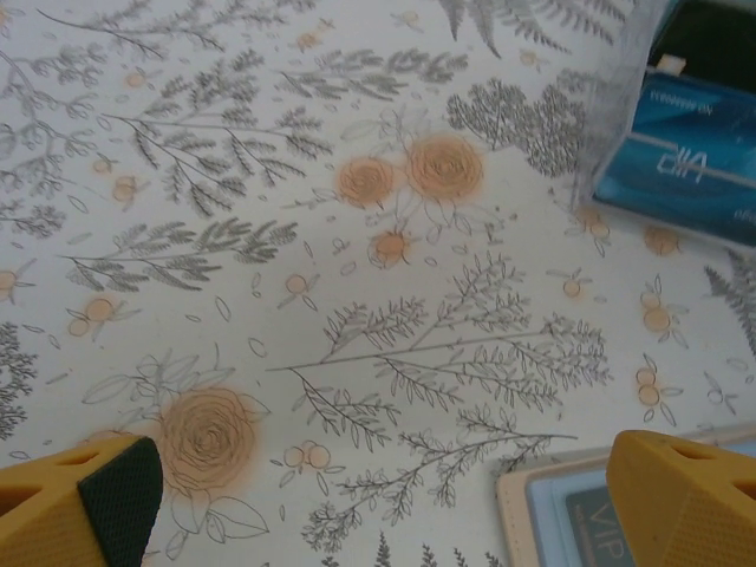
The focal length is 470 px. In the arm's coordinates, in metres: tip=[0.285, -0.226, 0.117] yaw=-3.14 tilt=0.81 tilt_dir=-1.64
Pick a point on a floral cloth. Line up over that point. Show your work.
Floral cloth: pixel (300, 259)
Going straight down, the gripper lands at: (365, 459)
Offset right in the image ≈ -0.031 m
Offset up in the image ≈ 0.091 m
Image right, in the arm's axes = (cos(yaw), sin(yaw)) = (cos(-3.14), sin(-3.14)) = (-1.000, -0.002)
Image up, in the arm's axes = (-sin(yaw), cos(yaw)) = (0.002, -1.000)
Move = offset right * image right + offset up * image up = -0.031 * (-1.000, -0.002) + 0.091 * (0.002, -1.000) = (0.031, -0.091) m
Target = tip + move = (0.285, -0.226) + (0.031, -0.091) = (0.316, -0.317) m
Distance to move = sqrt(0.031^2 + (-0.091)^2) = 0.096 m
Lined up before moving (within 0.02 m)? 0.096 >= 0.02, so no
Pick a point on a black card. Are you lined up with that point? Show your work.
Black card: pixel (599, 538)
Going straight down, the gripper lands at: (365, 459)
Offset right in the image ≈ 0.097 m
Offset up in the image ≈ -0.032 m
Image right, in the arm's axes = (cos(yaw), sin(yaw)) = (cos(-3.14), sin(-3.14)) = (-1.000, -0.002)
Image up, in the arm's axes = (-sin(yaw), cos(yaw)) = (0.002, -1.000)
Move = offset right * image right + offset up * image up = 0.097 * (-1.000, -0.002) + (-0.032) * (0.002, -1.000) = (-0.097, 0.032) m
Target = tip + move = (0.285, -0.226) + (-0.097, 0.032) = (0.188, -0.194) m
Distance to move = sqrt((-0.097)^2 + 0.032^2) = 0.102 m
Lined up (within 0.02 m)? 0.102 >= 0.02, so no
